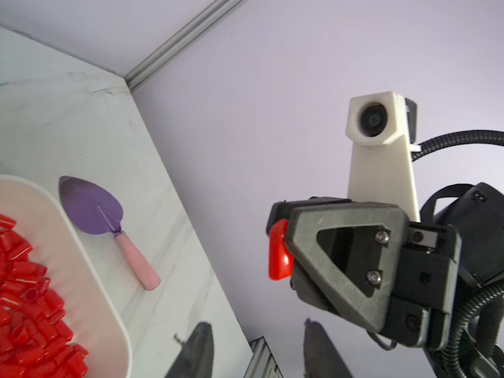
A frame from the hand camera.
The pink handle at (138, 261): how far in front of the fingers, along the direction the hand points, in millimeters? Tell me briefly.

Approximately 276 mm.

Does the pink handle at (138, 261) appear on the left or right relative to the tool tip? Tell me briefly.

Should be left.

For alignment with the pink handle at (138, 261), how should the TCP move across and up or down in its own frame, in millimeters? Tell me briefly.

It's 197 mm left and 219 mm down.

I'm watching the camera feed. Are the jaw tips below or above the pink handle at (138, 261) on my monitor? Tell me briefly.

In the photo, the jaw tips are below the pink handle at (138, 261).

